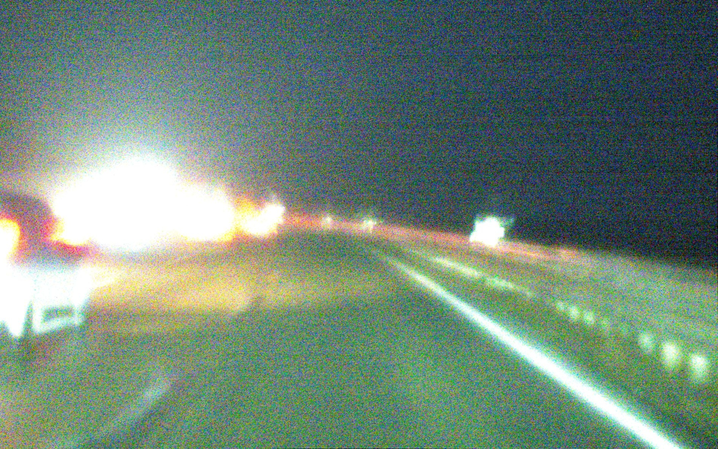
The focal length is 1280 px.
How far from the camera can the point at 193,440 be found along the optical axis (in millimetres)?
8640

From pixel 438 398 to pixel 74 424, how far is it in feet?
10.1

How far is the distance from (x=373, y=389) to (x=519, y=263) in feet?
47.8

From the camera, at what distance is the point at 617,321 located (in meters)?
15.4

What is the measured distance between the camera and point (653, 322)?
44.2 ft

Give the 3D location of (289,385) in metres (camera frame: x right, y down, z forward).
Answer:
(-0.61, 1.50, 11.66)

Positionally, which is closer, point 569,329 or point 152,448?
point 152,448

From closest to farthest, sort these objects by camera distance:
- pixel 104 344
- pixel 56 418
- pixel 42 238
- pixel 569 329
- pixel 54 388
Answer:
pixel 56 418, pixel 54 388, pixel 42 238, pixel 104 344, pixel 569 329

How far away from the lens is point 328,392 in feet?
36.1

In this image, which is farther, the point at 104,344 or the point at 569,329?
the point at 569,329

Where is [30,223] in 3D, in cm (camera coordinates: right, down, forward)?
(-325, 3, 1278)

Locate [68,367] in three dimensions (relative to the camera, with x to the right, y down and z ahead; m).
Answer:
(-2.92, 1.49, 12.98)

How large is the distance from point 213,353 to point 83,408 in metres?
3.87

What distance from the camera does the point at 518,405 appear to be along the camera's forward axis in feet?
34.0

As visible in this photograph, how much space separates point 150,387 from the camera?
36.9 ft

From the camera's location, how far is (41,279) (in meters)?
13.0

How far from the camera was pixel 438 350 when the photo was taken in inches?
577

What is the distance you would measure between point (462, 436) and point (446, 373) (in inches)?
134

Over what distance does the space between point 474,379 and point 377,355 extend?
2443 millimetres

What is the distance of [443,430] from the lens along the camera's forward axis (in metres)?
9.27

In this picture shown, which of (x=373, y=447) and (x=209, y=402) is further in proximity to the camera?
(x=209, y=402)

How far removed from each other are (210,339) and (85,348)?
2.05 m

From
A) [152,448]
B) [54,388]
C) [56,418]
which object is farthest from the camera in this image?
[54,388]
